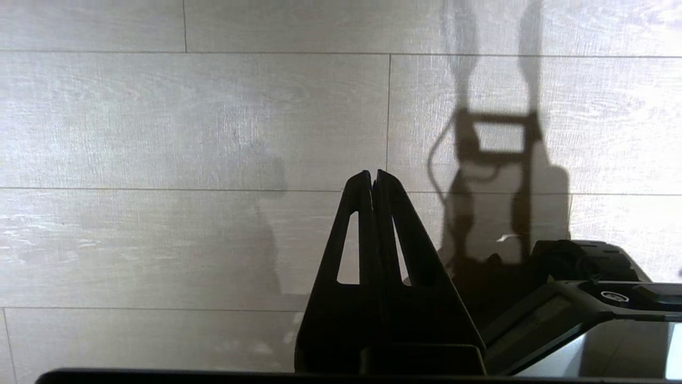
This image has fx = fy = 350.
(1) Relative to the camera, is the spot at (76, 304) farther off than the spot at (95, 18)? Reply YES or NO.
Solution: YES
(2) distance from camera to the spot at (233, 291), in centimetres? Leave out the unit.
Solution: 55.2
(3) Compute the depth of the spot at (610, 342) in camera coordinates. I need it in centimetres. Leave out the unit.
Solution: 29.6
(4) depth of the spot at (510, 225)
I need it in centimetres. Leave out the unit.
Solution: 52.7
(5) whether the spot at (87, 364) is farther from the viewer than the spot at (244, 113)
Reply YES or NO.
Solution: YES
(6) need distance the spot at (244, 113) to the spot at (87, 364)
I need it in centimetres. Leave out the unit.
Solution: 50.4
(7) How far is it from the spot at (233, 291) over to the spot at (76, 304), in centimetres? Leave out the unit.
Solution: 26.2
